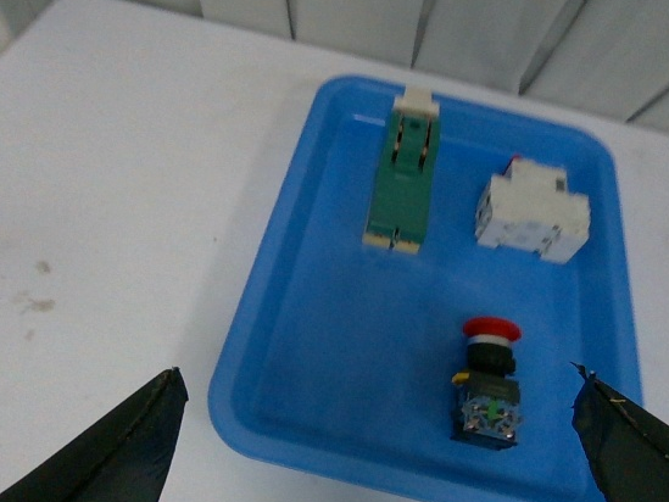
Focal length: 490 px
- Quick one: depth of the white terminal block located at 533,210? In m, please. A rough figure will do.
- Approx. 0.36 m.
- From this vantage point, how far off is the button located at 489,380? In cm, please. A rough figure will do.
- Approx. 29 cm.
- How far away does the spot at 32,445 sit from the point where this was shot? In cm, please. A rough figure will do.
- Approx. 28 cm.
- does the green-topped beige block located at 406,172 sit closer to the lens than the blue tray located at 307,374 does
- No.
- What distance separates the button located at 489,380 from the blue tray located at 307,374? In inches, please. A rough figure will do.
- Approx. 4 in.
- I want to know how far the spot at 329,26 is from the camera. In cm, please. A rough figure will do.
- Approx. 46 cm.
